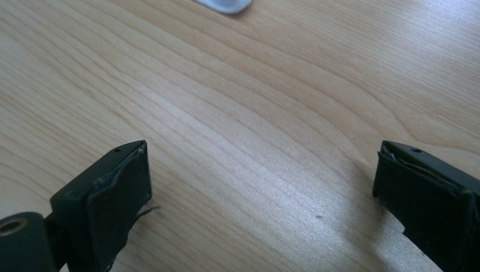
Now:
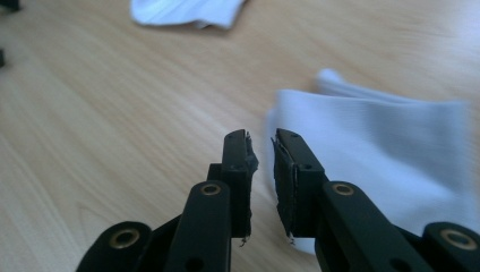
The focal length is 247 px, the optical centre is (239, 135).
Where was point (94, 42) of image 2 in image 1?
out of view
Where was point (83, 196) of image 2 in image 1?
out of view
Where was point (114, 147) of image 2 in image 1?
[16, 67]
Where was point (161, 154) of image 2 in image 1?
[86, 71]
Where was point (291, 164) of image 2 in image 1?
on the gripper
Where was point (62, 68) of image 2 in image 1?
out of view
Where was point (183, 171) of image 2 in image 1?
[117, 89]
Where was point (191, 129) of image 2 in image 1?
[130, 40]
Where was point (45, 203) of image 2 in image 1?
out of view
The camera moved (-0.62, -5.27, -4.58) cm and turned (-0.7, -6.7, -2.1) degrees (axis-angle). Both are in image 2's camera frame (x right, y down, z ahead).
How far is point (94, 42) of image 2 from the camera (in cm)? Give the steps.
In image 1: out of view, so can't triangulate
Estimated depth ~ 24.6 cm
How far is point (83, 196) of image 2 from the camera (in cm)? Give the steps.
In image 1: out of view, so can't triangulate
Estimated depth ~ 17.9 cm
